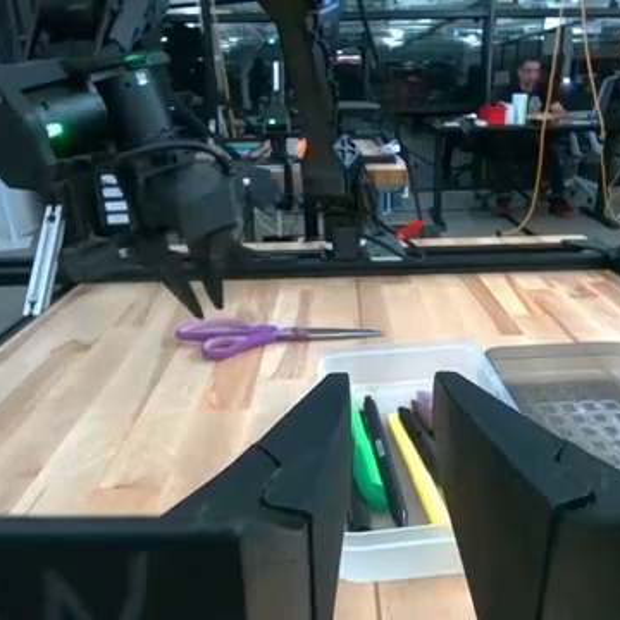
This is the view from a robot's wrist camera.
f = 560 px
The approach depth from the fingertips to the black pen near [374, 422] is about 25.9 cm.
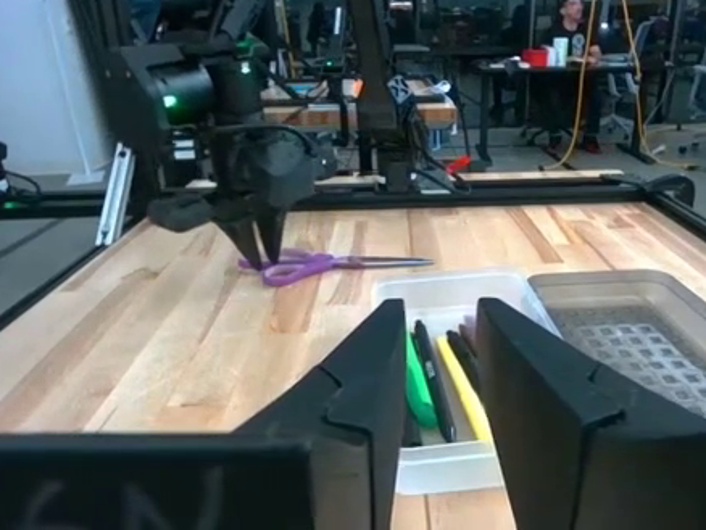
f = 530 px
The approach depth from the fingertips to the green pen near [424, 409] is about 18.7 cm.
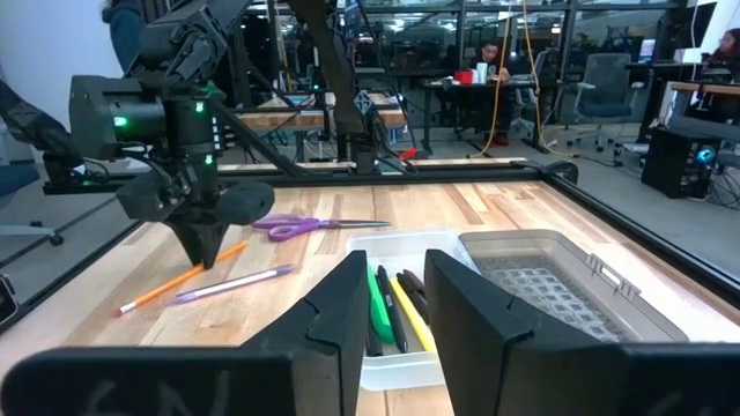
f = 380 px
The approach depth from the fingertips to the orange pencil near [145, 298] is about 26.2 cm.
